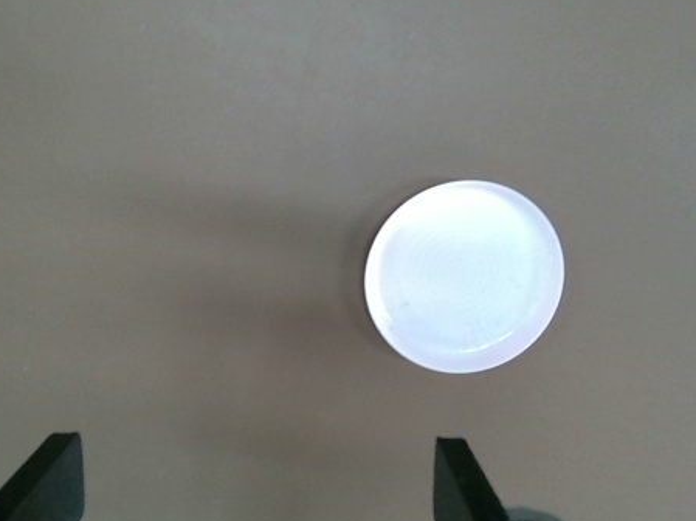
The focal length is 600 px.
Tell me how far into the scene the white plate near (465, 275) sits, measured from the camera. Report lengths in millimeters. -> It's about 584 mm away.
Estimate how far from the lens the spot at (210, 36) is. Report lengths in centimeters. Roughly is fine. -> Maybe 52 cm.
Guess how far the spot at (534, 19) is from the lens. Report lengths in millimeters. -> I'd say 537 mm.
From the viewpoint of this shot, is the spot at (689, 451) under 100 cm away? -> yes
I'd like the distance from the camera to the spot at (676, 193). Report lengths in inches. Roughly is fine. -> Estimated at 23 in.
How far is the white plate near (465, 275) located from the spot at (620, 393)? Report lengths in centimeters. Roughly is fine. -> Roughly 20 cm in a straight line.
